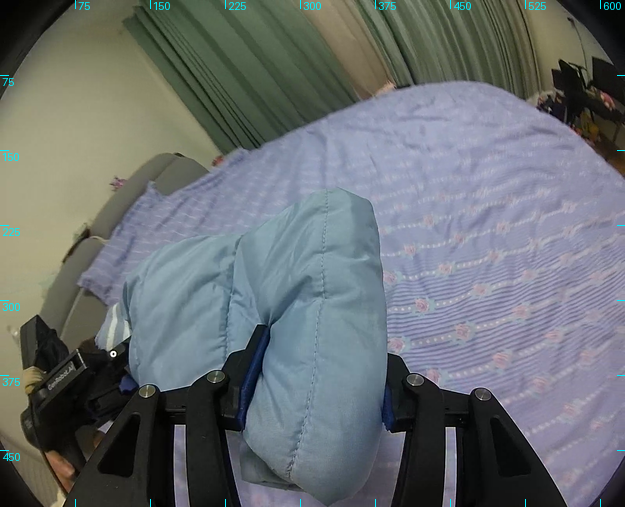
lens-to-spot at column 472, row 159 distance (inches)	16.2
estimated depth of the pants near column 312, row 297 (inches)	4.0
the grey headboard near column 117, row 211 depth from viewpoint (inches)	38.7
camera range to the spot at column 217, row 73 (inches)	56.7
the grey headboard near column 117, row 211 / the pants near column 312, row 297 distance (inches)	57.2
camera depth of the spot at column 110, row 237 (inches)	36.1
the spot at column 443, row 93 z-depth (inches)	29.6
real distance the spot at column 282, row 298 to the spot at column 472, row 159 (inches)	21.2
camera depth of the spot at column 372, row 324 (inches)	3.6
